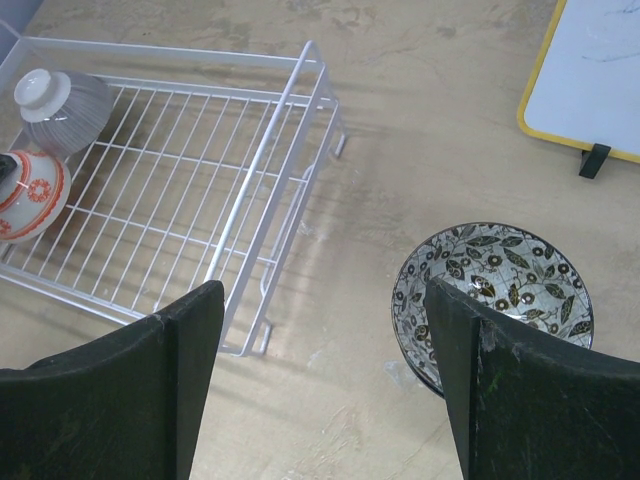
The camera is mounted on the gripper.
Query: What is the remaining forward travel for the fingers to reach the dish rack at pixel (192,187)? In cm, please. Digits only.
Result: 26.5
Query: How much lateral travel brings the tool tip in line with the orange-and-white bowl at pixel (34,192)? In cm, please.
Result: left by 31.5
Query: Estimate the distance between the camera and the grey leaf-patterned ceramic bowl at pixel (501,264). In cm, please. Digits only.
Result: 28.0
Query: The orange-and-white bowl at pixel (34,192): still ahead of the fingertips after they advance 12 cm in the direction they face?
Result: yes
Query: By how much, and which way, is the grey leaf-patterned ceramic bowl at pixel (501,264) off to the side of the gripper? In cm, please.
Result: right by 12.6
Query: What is the lateral distance, with direction, from the gripper tips to the dish rack? In cm, please.
Result: left by 15.8
